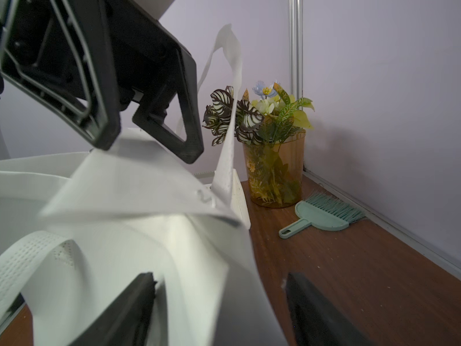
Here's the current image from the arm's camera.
Give the horizontal offset in the image from the fingertips to the handle at (294, 227). Answer: Seen from the wrist camera, the handle at (294, 227) is offset from the fingertips by 18.4 centimeters right.
What's the along-axis gap between the gripper tips and the handle at (294, 227)? Answer: Projected onto the approach axis, the distance from the fingertips to the handle at (294, 227) comes to 27.8 centimeters.
